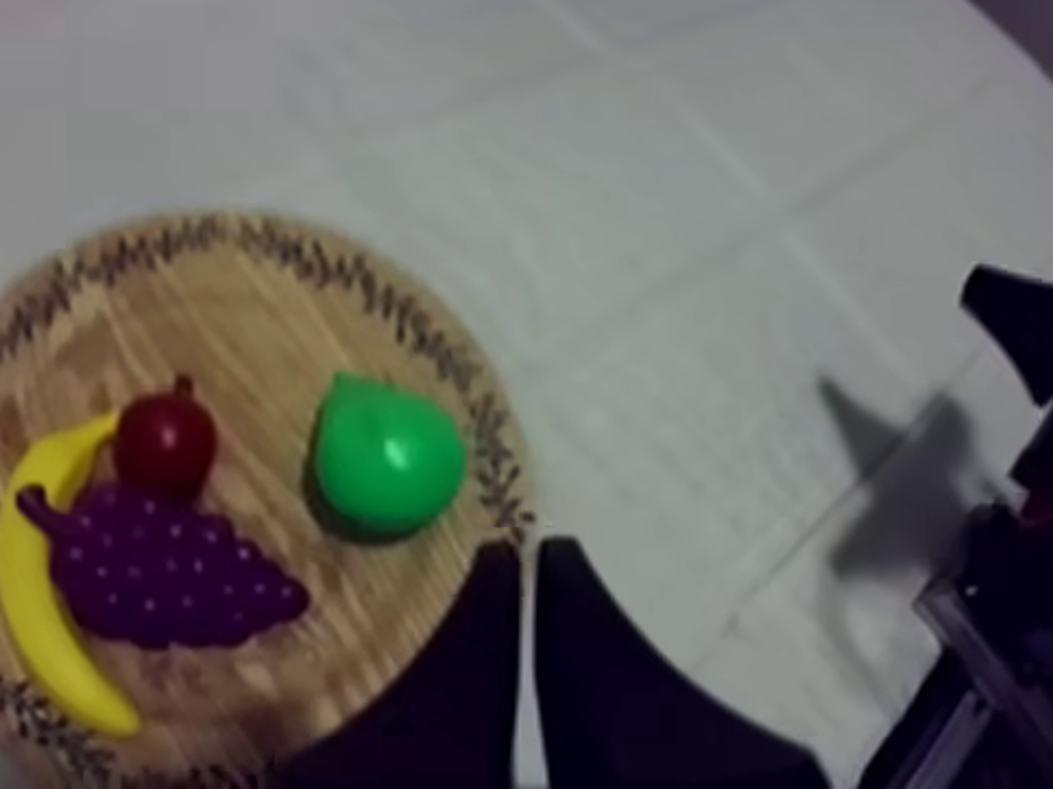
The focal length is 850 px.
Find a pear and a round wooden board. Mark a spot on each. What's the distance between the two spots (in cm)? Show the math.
Pear: pixel (389, 441), depth ≈ 37.0 cm
Round wooden board: pixel (240, 301), depth ≈ 44.3 cm
Gap across the image ≈ 11.8 cm
Depth gap = 44.3 - 37.0 = 7.3 cm
Distance = √(gap across the image² + depth gap²) = √(11.8² + 7.3²) = 13.9 cm
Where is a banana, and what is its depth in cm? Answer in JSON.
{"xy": [57, 460], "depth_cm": 35.5}
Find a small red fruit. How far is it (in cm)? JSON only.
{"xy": [164, 443], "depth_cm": 35.7}
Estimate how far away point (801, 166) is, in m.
0.630
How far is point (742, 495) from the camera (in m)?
0.484
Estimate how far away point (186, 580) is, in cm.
33.3
